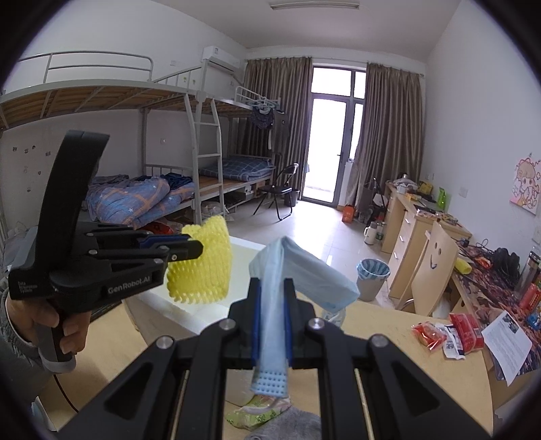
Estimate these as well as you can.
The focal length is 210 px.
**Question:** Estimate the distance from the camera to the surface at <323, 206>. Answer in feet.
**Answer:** 11.8

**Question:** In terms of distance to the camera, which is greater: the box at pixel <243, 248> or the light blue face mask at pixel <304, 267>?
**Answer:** box

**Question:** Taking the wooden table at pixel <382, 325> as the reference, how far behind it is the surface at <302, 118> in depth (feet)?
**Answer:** 9.2

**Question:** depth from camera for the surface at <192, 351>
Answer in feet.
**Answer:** 0.2

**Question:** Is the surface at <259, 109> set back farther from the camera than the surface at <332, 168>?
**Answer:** No

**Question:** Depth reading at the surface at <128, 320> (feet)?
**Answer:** 1.0

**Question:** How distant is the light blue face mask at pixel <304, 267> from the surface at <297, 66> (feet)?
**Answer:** 13.1

